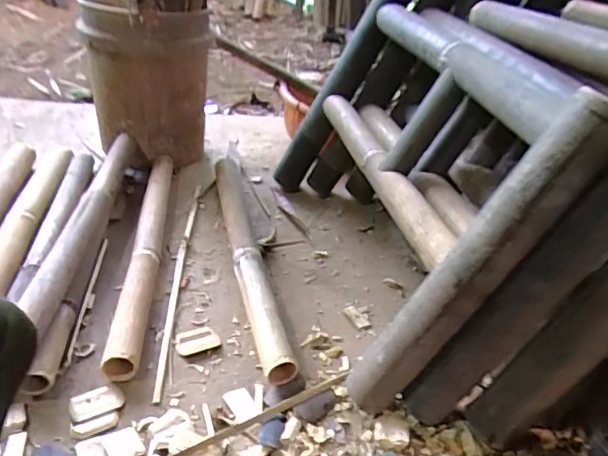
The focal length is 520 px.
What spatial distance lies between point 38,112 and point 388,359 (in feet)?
4.132

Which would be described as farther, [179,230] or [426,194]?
[179,230]

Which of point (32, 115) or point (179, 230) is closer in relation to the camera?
point (179, 230)

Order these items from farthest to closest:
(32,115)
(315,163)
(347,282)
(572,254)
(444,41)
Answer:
(32,115)
(315,163)
(347,282)
(444,41)
(572,254)

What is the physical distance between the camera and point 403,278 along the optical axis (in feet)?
3.238

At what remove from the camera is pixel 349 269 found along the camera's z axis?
1005 mm

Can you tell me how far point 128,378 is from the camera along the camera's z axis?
0.750 m

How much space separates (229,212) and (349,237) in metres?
0.264

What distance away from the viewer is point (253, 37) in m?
2.722

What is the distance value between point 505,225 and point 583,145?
11.9 cm

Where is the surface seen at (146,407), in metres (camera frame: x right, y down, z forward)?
(-0.219, 0.249, 0.724)

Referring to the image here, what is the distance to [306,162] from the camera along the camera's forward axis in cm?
122.9

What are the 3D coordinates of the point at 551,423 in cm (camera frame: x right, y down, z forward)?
(35.6, 28.2, 73.9)

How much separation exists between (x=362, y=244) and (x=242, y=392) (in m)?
0.437

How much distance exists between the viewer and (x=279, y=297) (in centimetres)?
93.9

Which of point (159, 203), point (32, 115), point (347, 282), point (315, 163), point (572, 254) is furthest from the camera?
point (32, 115)

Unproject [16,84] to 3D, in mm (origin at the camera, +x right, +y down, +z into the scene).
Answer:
(-1245, -623, 2277)

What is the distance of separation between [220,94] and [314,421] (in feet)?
6.035

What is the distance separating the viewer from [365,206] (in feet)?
3.917

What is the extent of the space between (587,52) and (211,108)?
66.06 inches

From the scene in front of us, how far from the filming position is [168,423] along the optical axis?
0.704 meters

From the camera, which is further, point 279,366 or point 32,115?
point 32,115

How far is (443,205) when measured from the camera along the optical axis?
0.788m
